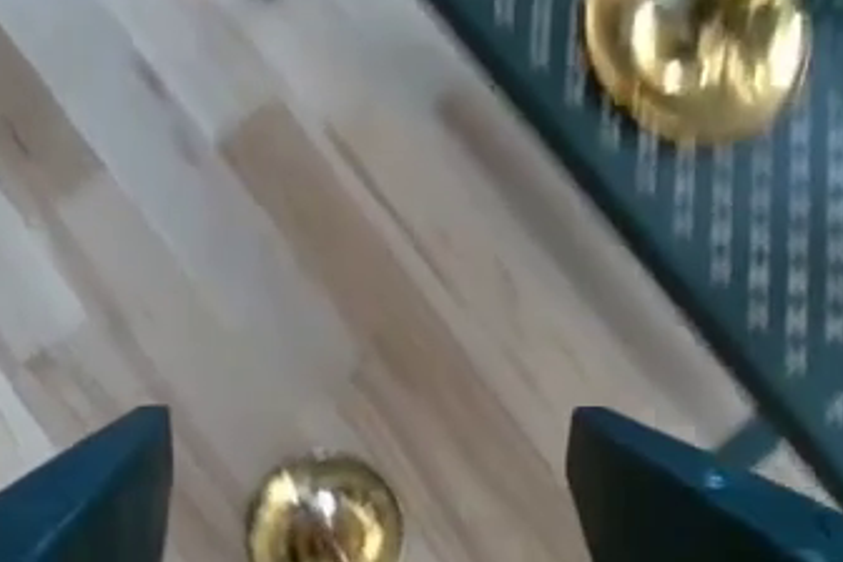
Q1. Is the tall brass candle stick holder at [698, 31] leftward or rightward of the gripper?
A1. Confirmed: right.

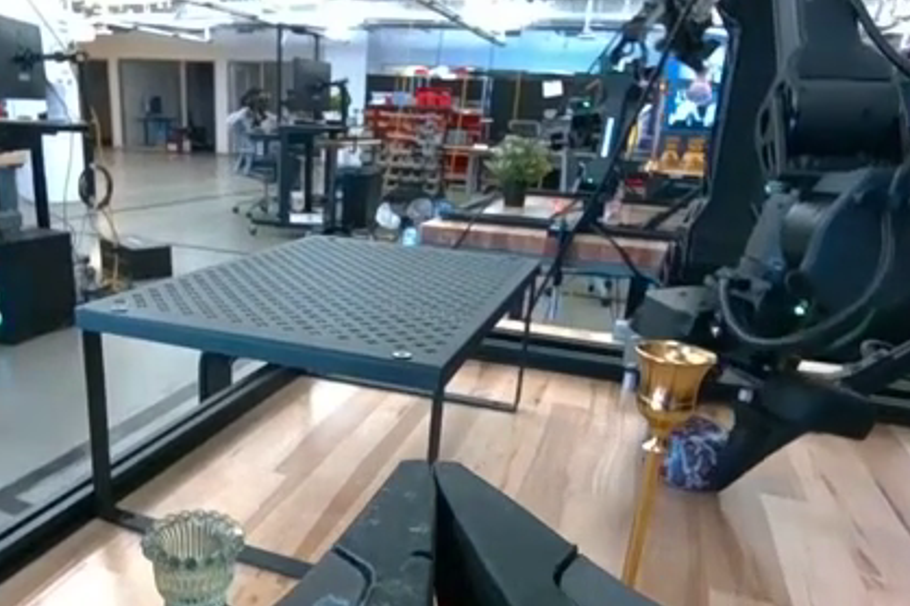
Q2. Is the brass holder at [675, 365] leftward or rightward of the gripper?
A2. Confirmed: right.

